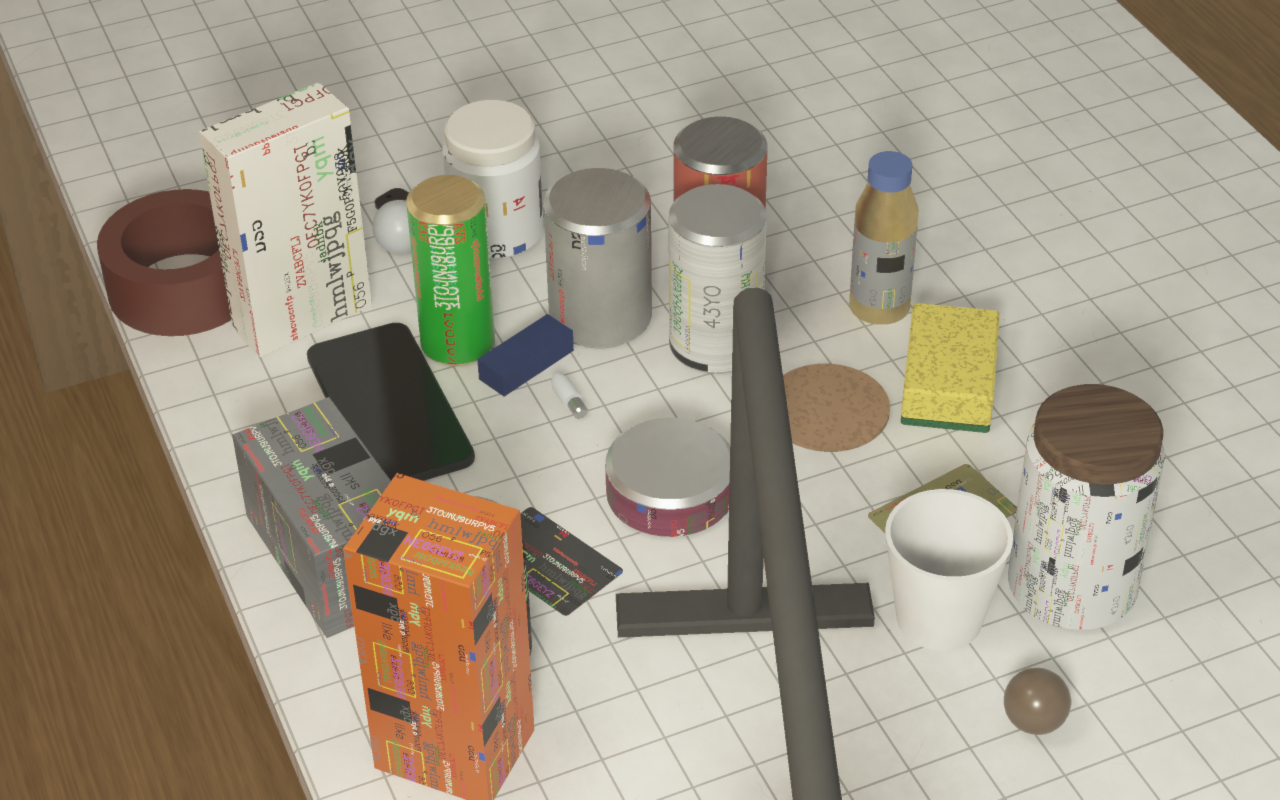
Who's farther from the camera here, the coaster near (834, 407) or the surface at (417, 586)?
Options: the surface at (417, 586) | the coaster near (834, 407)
the coaster near (834, 407)
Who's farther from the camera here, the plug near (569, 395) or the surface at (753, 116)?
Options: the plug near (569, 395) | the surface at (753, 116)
the surface at (753, 116)
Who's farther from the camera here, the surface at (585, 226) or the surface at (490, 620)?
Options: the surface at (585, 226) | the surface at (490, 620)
the surface at (585, 226)
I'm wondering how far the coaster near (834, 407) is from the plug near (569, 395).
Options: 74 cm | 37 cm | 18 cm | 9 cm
18 cm
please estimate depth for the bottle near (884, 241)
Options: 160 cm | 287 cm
160 cm
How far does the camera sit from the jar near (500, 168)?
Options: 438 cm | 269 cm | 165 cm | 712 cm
165 cm
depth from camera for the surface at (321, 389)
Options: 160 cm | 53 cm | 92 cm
160 cm
